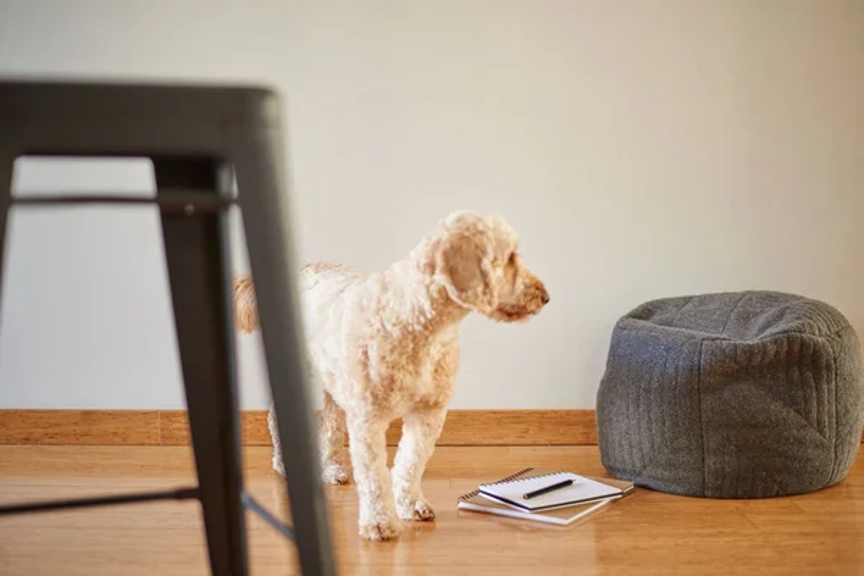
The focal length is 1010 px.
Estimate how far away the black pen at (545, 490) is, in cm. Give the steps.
Edges: (522, 497), (573, 480)
Actual span parallel to the image plane ≈ 14.3 cm
Span in pixels = √((573 − 522)² + (497 − 480)²) = 54 px
Depth = focal length × actual span ÷ span in pixels = 1010 × 14.3 ÷ 54 = 267.5 cm
